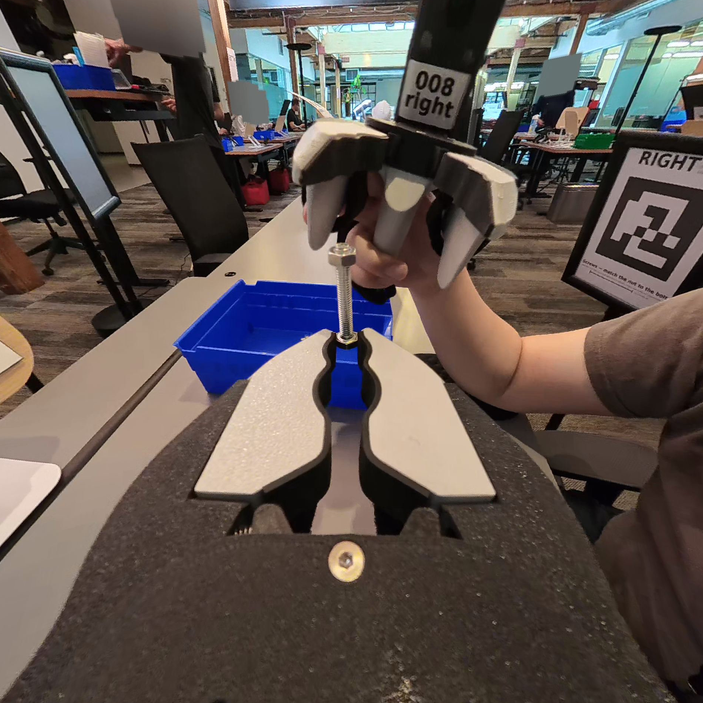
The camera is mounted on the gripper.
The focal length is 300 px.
Measured from the camera, the black chair located at column 194, row 203 is 126.4cm away.
Between the blue bin located at column 240, row 342 and the hex nut located at column 340, row 259, the lens is nearest to the hex nut.
The distance separating the hex nut located at column 340, row 259 and the black chair located at column 194, row 203 is roughly 146.0cm.
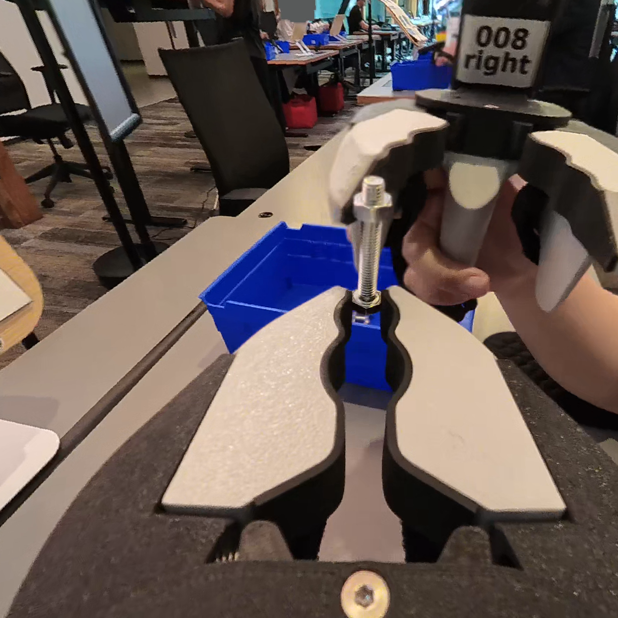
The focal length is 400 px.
Measured from the camera, the blue bin located at column 277, row 278 is 60.9cm away.
Between the long silver bolt located at column 367, row 247 and the grey table located at column 99, row 361, the lens is nearest to the long silver bolt.
The distance separating the silver nut located at column 373, row 199 and the grey table located at column 99, row 361 is roughly 53.0cm.
